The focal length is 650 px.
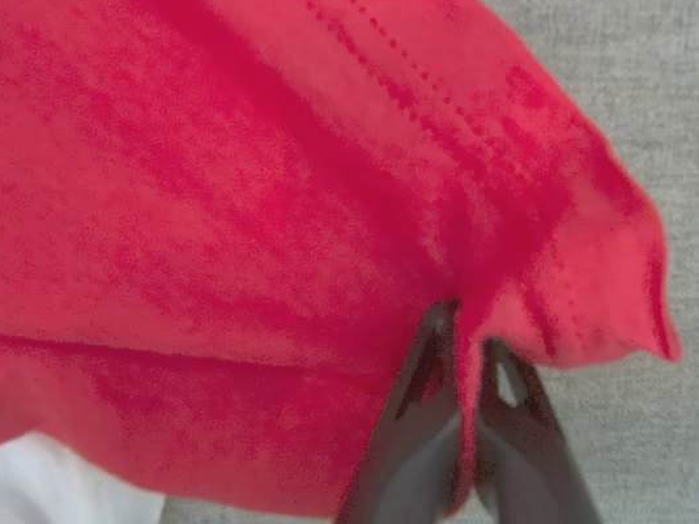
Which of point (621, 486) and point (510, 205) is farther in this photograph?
point (621, 486)

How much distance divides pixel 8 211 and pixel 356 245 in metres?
0.06

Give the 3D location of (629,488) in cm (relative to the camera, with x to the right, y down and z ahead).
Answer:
(6.1, 5.0, 13.3)

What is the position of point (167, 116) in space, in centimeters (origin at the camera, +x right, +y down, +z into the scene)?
(-2.9, -2.4, 11.0)

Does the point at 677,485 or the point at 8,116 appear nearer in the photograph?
the point at 8,116

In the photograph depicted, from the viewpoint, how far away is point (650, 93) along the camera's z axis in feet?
0.35

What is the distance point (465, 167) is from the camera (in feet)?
0.35

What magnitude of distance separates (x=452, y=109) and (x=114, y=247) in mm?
62

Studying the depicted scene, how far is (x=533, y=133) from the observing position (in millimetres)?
101

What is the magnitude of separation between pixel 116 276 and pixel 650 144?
0.315 feet

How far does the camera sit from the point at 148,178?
0.369ft

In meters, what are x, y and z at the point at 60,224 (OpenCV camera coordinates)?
(-0.048, -0.006, 0.114)

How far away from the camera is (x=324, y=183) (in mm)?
110

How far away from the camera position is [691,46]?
0.10 m

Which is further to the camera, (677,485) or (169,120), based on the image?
(677,485)

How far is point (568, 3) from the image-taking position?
0.10 meters

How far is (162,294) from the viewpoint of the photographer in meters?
0.12

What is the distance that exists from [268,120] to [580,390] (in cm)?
8.0

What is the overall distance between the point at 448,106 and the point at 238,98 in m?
0.03

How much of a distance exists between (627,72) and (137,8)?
82 millimetres

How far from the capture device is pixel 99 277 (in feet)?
0.38
